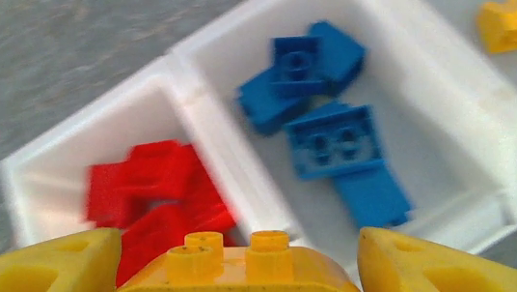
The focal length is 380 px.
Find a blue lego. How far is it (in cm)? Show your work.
Position in the image: (342, 60)
Endpoints: (330, 23), (349, 83)
Span in pixels = √((349 - 330)² + (83 - 23)²) = 63 px
Physical span ≈ 4.3 cm
Distance = focal length × physical span / span in pixels = 380 × 4.3 / 63 = 25.9 cm
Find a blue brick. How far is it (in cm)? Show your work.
Position in the image: (297, 55)
Endpoints: (296, 37), (300, 96)
Span in pixels = √((300 - 296)² + (96 - 37)²) = 59 px
Physical span ≈ 3.6 cm
Distance = focal length × physical span / span in pixels = 380 × 3.6 / 59 = 23.2 cm
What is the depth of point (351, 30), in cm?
24.7
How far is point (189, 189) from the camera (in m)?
0.227
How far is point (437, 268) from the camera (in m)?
0.070
